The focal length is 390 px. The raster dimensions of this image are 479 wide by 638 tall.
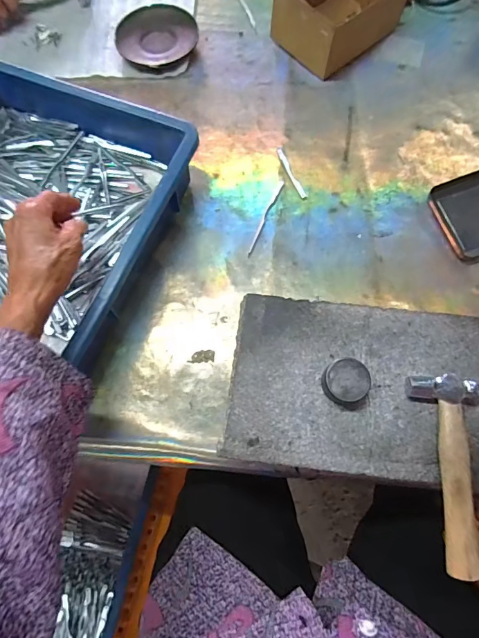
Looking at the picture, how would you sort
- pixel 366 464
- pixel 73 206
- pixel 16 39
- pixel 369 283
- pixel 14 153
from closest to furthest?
pixel 366 464 < pixel 73 206 < pixel 369 283 < pixel 14 153 < pixel 16 39

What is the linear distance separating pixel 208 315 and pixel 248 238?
106 millimetres

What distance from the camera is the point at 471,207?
475 mm

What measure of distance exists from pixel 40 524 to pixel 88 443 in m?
0.156

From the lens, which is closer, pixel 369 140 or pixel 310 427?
pixel 310 427

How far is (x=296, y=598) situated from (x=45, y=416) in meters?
0.247

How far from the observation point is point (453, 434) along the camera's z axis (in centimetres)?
32.3

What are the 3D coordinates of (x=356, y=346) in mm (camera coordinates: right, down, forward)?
(108, 25, 361)

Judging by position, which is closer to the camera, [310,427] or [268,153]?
[310,427]

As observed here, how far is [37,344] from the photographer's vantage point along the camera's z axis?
0.287m

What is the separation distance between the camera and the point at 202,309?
0.438 meters

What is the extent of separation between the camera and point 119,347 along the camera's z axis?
42.6 centimetres

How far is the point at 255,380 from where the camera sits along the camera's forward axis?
35.2 cm

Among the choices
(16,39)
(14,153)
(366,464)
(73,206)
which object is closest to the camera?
(366,464)

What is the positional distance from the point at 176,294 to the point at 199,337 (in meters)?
0.059

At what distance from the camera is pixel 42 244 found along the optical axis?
31.0 centimetres

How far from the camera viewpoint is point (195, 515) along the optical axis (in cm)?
47.3

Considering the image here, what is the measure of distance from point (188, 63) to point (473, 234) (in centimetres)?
45.0

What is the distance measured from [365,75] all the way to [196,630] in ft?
2.291

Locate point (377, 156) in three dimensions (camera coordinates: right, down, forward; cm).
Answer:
(17.7, -20.8, 50.0)

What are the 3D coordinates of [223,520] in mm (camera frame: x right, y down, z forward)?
(-19, 241, 467)

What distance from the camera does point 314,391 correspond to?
1.146 feet
